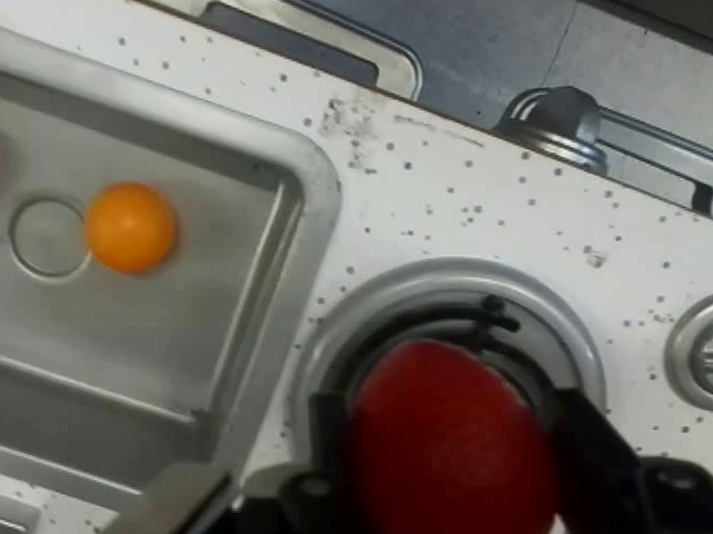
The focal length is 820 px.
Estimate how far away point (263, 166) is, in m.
0.372
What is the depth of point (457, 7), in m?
0.875
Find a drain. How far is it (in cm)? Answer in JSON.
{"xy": [50, 239], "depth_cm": 40.0}
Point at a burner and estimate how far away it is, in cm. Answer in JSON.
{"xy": [417, 317], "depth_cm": 34.9}
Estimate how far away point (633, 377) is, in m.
0.362
